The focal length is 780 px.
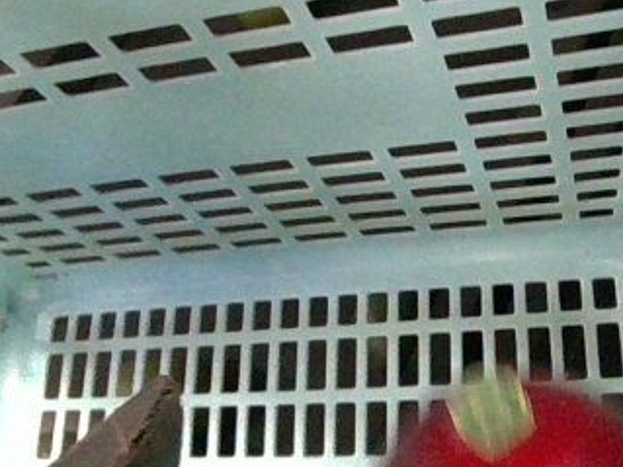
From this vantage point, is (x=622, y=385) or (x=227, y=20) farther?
(x=622, y=385)

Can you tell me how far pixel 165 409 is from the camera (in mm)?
98

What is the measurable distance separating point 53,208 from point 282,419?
13.3 centimetres

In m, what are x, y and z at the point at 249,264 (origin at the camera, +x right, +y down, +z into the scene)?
(-0.028, 0.014, 0.366)

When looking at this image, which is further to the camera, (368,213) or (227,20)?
(368,213)

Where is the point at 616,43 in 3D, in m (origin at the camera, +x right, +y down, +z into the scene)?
(0.087, -0.054, 0.213)

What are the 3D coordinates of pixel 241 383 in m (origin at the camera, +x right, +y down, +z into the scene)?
(-0.032, 0.070, 0.366)

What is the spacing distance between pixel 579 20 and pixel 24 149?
19.1 cm

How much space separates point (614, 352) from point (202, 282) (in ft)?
0.623

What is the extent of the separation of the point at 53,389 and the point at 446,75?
0.269 meters

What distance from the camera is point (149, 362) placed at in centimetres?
38.8

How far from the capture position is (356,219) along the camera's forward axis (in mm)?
326

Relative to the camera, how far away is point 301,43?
22.9 cm

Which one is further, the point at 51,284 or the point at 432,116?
the point at 51,284

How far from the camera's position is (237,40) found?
0.217 meters

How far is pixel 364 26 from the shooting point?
20.8cm

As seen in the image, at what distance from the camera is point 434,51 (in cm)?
21.6

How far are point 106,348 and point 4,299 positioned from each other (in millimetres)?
57

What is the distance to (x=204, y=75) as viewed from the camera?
0.771 ft

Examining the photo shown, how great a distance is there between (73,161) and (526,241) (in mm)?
185

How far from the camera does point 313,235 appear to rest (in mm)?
345
